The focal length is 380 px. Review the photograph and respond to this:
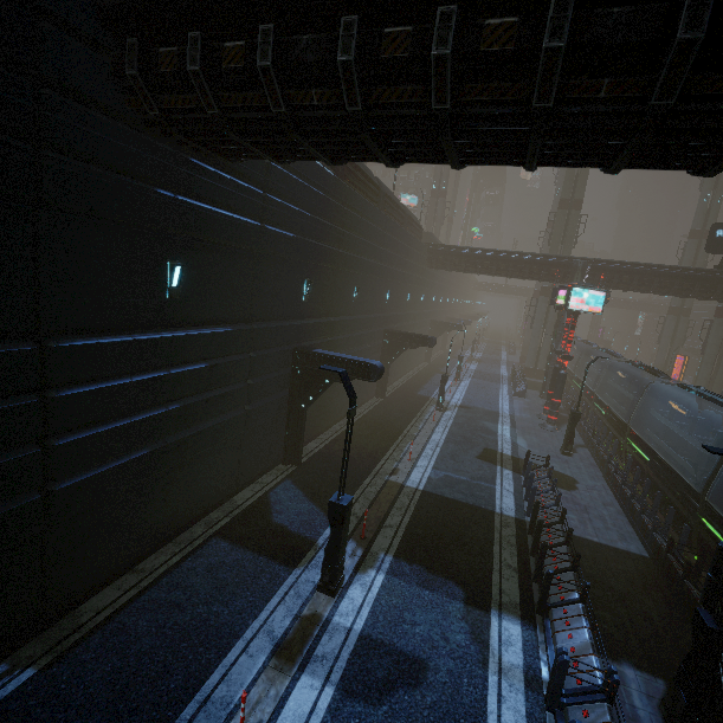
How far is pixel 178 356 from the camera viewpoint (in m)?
9.57

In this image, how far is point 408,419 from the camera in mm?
23304

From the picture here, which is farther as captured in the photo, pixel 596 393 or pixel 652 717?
pixel 596 393

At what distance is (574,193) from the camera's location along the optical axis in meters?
38.2

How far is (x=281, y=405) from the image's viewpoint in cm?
1484

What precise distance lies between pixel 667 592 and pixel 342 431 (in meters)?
13.8

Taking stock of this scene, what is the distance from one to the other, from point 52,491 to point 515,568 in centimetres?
1182

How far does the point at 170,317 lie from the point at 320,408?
10.5m

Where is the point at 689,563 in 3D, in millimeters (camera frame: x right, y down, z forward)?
(9179, 5659, 10527)

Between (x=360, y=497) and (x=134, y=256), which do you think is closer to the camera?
(x=134, y=256)

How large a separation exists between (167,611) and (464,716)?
6.50 meters

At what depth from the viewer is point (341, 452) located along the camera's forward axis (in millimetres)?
17567

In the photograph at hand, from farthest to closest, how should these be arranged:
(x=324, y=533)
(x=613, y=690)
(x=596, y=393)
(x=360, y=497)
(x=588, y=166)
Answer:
(x=596, y=393)
(x=360, y=497)
(x=324, y=533)
(x=613, y=690)
(x=588, y=166)

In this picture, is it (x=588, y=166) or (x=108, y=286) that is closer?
(x=588, y=166)

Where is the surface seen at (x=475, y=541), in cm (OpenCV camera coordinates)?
(370, 585, 1236)

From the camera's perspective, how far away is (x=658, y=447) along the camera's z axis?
704 inches

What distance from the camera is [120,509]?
9.12m

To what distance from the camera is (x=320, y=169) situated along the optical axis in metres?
14.2

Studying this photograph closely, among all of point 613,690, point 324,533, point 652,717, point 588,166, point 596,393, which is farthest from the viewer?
point 596,393

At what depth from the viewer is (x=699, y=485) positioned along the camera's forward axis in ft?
46.3

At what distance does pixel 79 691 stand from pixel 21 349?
607 centimetres

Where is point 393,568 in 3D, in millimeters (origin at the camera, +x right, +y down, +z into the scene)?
(901, 5812, 10713)

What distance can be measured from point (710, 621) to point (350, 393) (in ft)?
26.1
